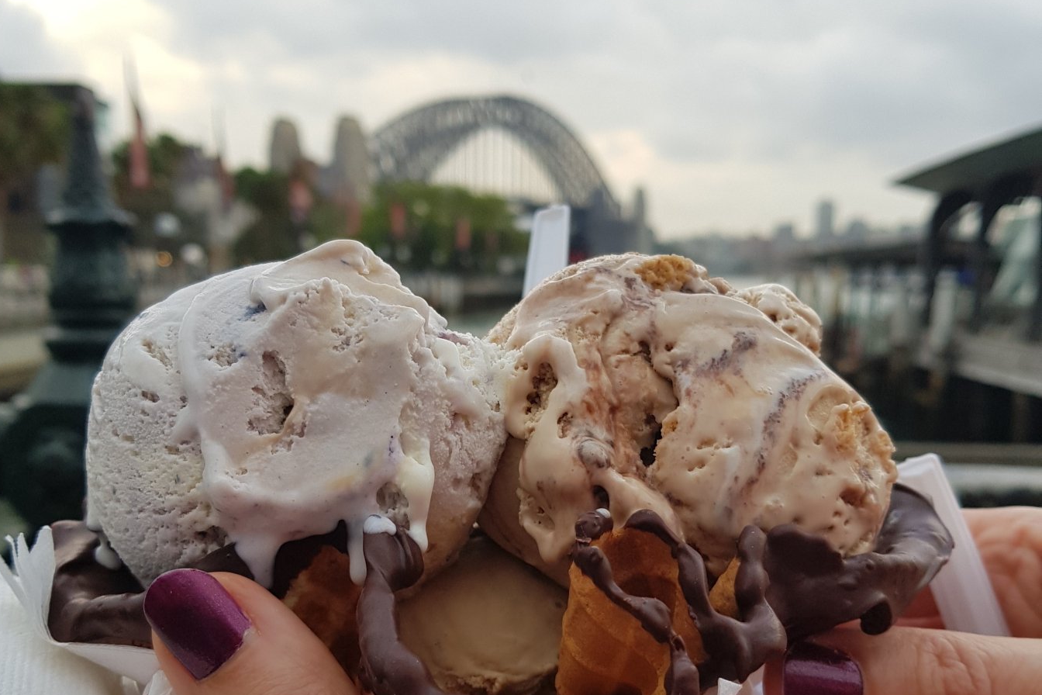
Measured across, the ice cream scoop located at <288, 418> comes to 6.4 centimetres.
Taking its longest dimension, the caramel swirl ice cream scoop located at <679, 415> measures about 6.0 centimetres.
